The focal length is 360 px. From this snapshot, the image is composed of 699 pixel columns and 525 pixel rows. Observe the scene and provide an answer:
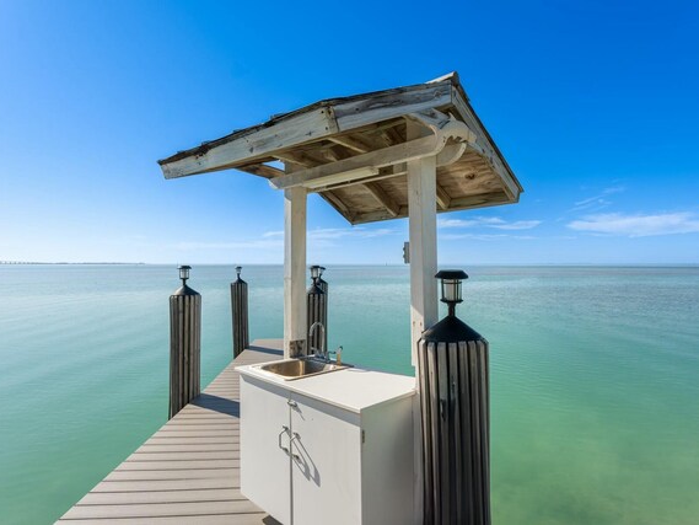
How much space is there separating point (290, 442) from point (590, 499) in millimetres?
3172

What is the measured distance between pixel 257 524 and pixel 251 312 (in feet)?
47.7

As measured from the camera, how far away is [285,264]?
2.92 metres

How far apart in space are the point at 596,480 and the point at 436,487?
3061 millimetres

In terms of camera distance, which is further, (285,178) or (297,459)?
(285,178)

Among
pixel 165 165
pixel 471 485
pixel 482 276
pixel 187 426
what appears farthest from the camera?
pixel 482 276

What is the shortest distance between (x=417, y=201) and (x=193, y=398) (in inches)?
136

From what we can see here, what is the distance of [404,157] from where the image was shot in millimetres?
2124

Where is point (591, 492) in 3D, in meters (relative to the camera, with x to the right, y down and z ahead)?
(2.33, 2.20, 3.41)

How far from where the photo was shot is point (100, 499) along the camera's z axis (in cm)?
231

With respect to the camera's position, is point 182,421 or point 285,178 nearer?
point 285,178

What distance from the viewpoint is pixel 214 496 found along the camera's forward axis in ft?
7.74

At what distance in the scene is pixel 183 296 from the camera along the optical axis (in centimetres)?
409

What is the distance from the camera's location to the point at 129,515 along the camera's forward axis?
216 cm

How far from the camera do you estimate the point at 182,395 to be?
4014 mm

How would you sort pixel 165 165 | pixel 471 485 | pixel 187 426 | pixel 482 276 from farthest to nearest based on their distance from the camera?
pixel 482 276
pixel 187 426
pixel 165 165
pixel 471 485

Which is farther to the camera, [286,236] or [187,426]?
[187,426]

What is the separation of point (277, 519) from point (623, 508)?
10.4ft

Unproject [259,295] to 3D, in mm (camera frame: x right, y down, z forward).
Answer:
(-5658, 2093, 23336)

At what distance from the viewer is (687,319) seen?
41.2 ft

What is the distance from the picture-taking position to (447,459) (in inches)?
67.5

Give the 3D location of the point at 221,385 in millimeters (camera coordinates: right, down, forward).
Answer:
(-1595, 1538, 4626)

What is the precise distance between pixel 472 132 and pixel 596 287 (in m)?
33.5
